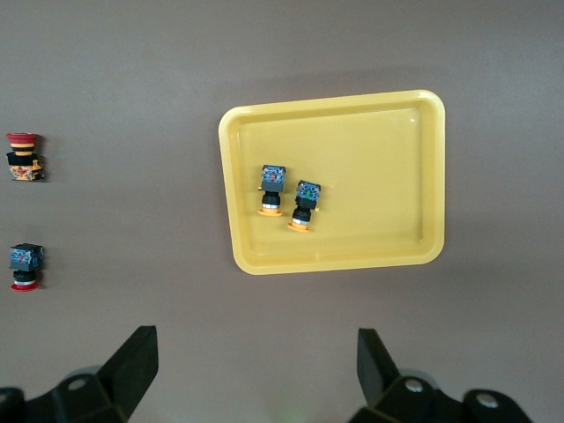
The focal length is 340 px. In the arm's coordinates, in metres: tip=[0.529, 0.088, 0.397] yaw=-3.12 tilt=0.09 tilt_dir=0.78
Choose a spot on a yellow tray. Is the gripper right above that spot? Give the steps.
Yellow tray: at (371, 147)
Spot straight below the gripper: (291, 205)
Gap right in the image ≈ 0.127 m
Gap up in the image ≈ 0.092 m
Image right, in the arm's axes = (cos(yaw), sin(yaw)) = (cos(-3.12), sin(-3.12)) = (-1.000, -0.022)
Image up, in the arm's axes = (-sin(yaw), cos(yaw)) = (0.022, -1.000)
Move = gap right * image right + gap up * image up = 0.127 * (-1.000, -0.022) + 0.092 * (0.022, -1.000) = (-0.125, -0.095) m
Goal = tip + move = (0.529, 0.088) + (-0.125, -0.095) = (0.404, -0.007) m
Length of the move = sqrt((-0.125)^2 + (-0.095)^2) = 0.157 m
Lined up (within 0.02 m)? 0.157 >= 0.02, so no
